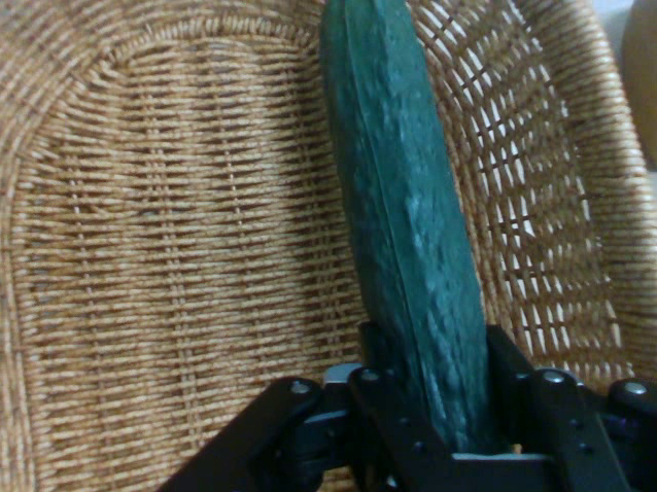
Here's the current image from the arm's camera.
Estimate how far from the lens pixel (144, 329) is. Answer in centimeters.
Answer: 24.8
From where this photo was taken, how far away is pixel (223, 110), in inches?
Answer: 10.4
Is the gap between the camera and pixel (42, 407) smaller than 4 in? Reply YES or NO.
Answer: NO.
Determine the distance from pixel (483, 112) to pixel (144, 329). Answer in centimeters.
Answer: 15.9
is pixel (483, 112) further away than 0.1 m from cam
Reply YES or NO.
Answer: YES.
